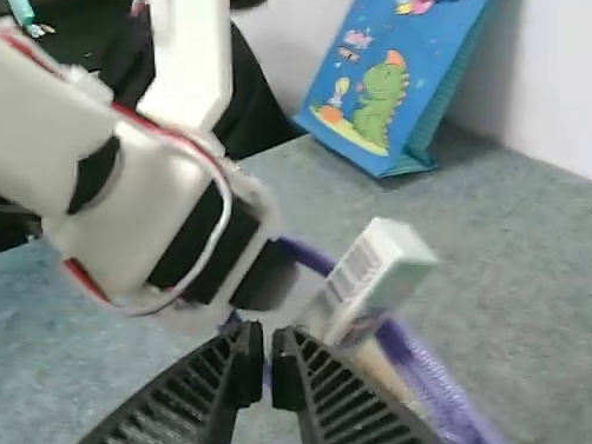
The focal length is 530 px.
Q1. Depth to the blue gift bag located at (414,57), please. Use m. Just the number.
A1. 0.587

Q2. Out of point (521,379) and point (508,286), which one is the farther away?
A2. point (508,286)

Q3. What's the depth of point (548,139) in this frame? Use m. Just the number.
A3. 0.561

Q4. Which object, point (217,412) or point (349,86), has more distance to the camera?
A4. point (349,86)

